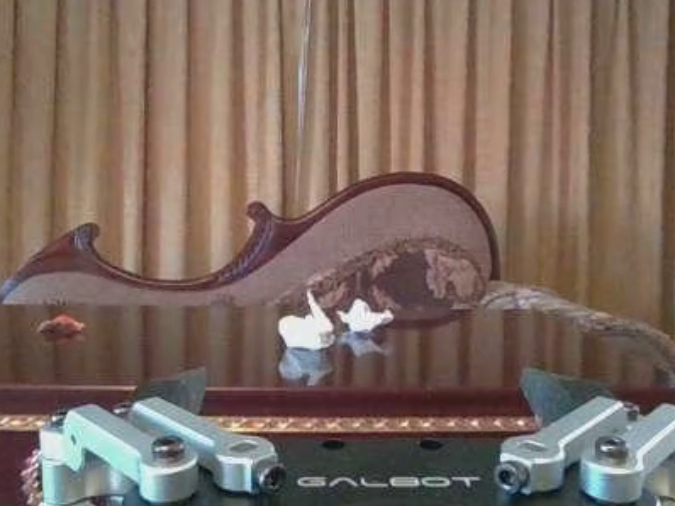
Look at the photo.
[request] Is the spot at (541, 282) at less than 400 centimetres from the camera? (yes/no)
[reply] Yes.
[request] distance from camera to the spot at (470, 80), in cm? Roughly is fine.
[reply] 277 centimetres.
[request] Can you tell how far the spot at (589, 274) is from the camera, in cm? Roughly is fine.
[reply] 283 centimetres.
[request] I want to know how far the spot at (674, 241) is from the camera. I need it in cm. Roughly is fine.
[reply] 284 centimetres.
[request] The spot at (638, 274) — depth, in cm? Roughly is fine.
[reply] 285 centimetres.
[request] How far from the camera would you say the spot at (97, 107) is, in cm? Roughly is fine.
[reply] 264 centimetres.
